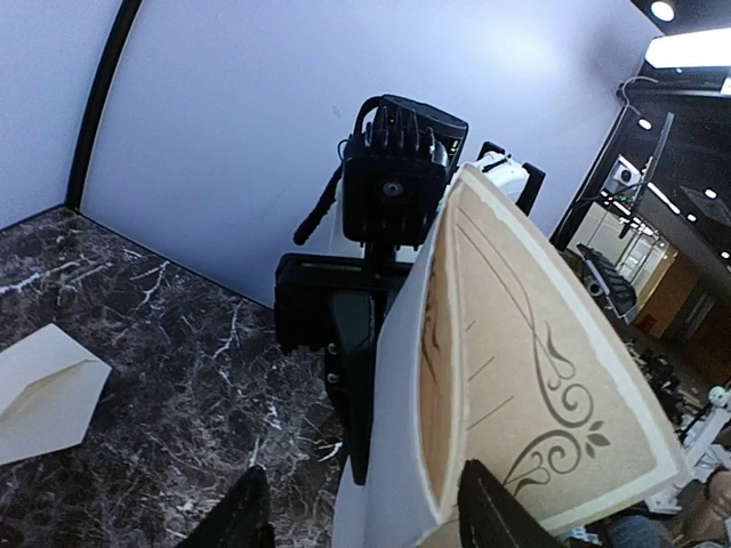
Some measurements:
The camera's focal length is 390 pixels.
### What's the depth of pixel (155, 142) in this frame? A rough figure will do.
28 inches

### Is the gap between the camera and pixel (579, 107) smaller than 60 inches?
yes

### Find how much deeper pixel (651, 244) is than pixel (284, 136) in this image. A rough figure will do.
134 inches

